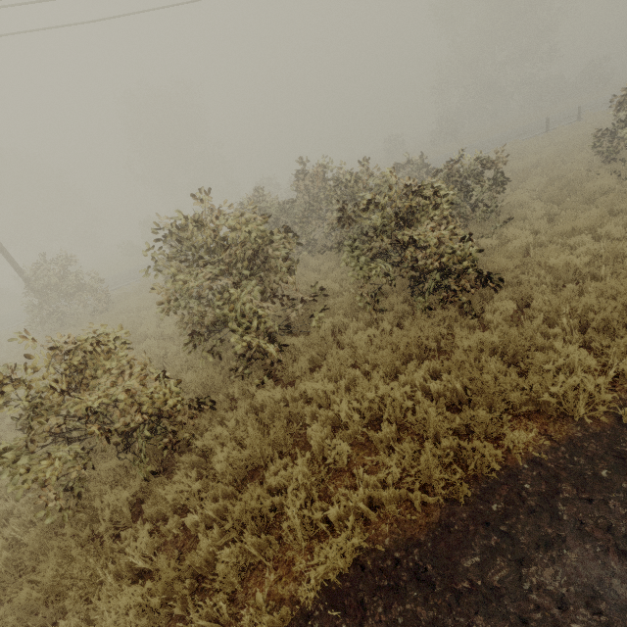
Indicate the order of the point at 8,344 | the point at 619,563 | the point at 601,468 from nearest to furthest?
the point at 619,563 → the point at 601,468 → the point at 8,344

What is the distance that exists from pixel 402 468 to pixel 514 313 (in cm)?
403

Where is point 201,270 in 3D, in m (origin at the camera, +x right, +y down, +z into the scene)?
(-2.17, -0.83, 6.07)

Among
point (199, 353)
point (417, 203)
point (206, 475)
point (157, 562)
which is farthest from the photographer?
point (199, 353)

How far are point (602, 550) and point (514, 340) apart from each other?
294 cm

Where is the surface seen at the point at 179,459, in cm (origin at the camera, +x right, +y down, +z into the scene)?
(-222, 243, 521)

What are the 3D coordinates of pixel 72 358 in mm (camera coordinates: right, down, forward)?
(-3536, 653, 4590)

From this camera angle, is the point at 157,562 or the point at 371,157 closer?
the point at 157,562

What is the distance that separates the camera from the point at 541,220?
8859 millimetres

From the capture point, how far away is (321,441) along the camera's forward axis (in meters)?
4.75

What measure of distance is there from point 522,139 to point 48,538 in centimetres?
3098

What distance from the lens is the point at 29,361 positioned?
41.9 ft

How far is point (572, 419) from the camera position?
4.07m

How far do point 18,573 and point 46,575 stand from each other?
4.15 feet

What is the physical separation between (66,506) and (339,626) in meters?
4.40

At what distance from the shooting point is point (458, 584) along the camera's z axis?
303 centimetres

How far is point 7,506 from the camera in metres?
5.36

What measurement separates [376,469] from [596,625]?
7.52ft

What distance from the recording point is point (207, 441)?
4945mm

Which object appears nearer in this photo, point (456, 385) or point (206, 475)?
point (456, 385)

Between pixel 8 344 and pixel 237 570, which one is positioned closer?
pixel 237 570

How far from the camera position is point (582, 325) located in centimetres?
529
